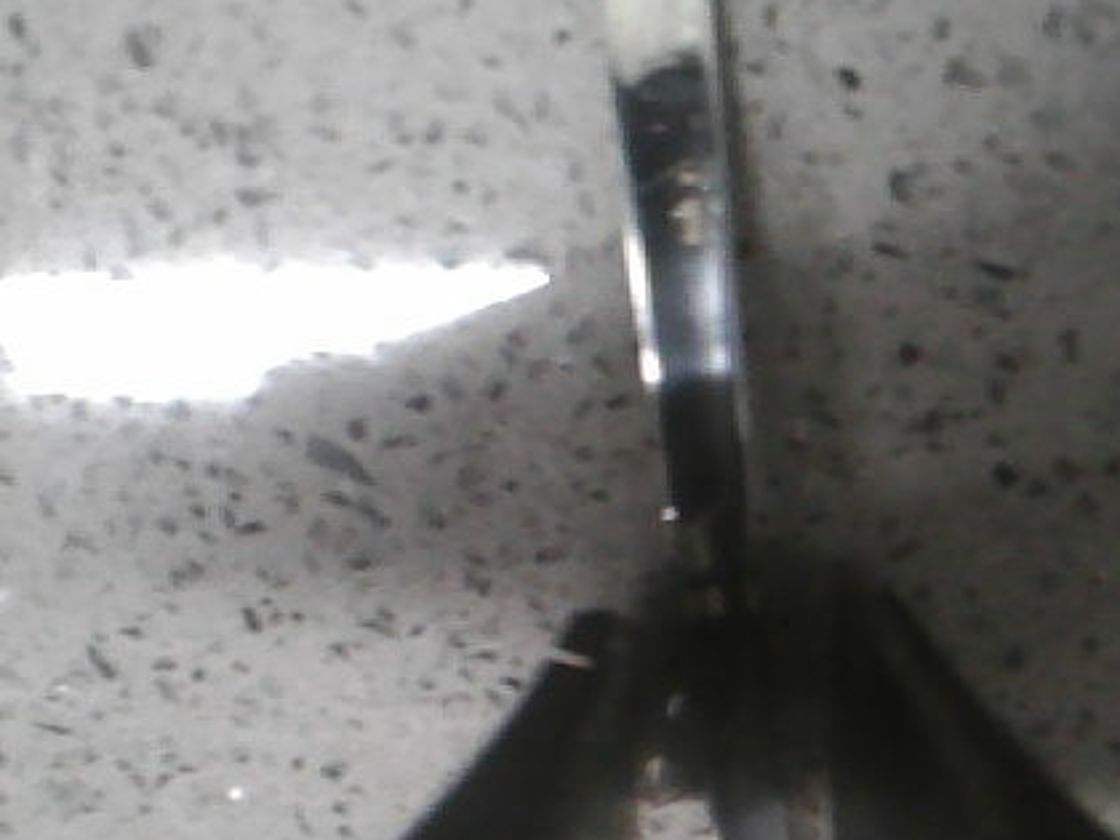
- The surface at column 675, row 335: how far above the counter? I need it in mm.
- 0 millimetres
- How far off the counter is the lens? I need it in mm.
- 111 millimetres
